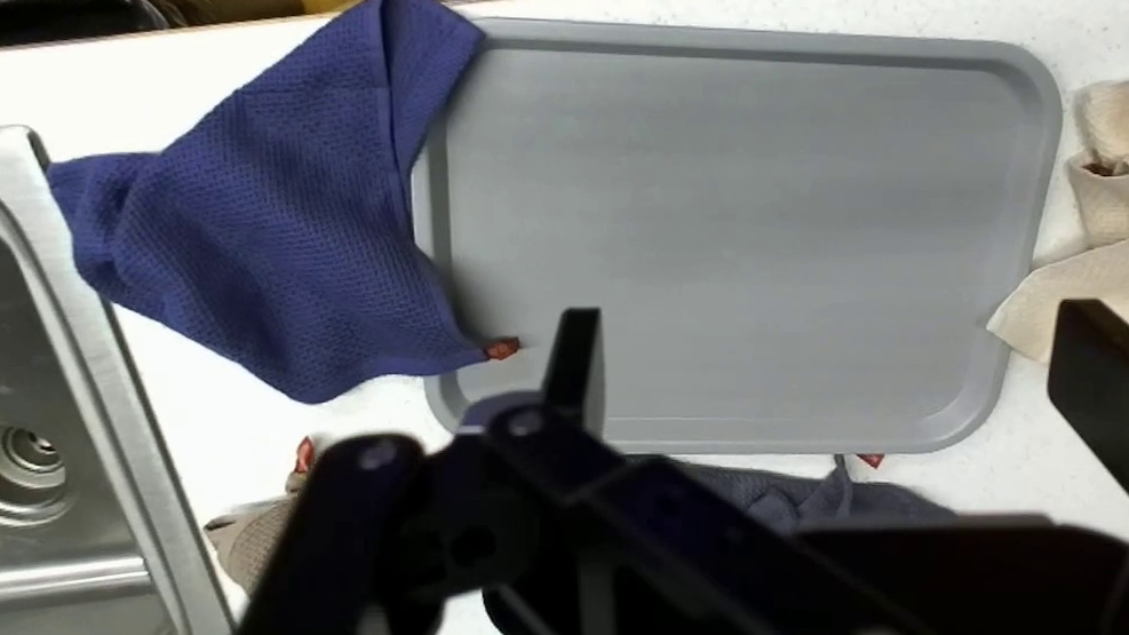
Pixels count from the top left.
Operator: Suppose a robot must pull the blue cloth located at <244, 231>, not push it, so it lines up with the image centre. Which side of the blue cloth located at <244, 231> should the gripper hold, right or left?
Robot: right
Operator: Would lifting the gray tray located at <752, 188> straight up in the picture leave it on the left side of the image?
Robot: no
